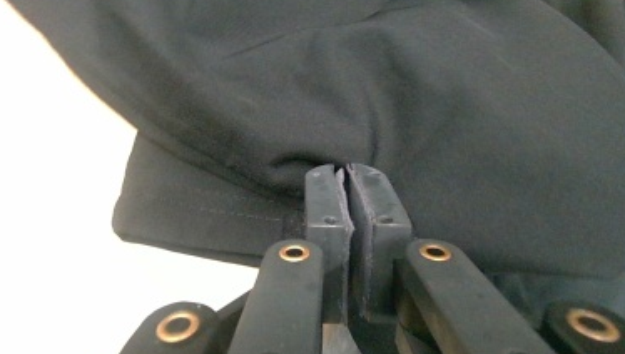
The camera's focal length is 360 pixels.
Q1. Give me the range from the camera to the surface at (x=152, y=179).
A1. Somewhere near 5.3 in.

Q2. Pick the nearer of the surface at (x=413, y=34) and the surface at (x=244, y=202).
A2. That's the surface at (x=244, y=202).

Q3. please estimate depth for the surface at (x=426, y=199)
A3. 5.2 in, roughly.

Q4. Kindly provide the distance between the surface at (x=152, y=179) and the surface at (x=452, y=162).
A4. Around 4.5 in, point to point.

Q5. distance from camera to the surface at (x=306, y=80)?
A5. Depth: 5.9 in.

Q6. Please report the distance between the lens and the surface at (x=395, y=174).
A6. 5.6 in.

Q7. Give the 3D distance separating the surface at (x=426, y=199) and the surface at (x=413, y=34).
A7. About 3.0 in apart.

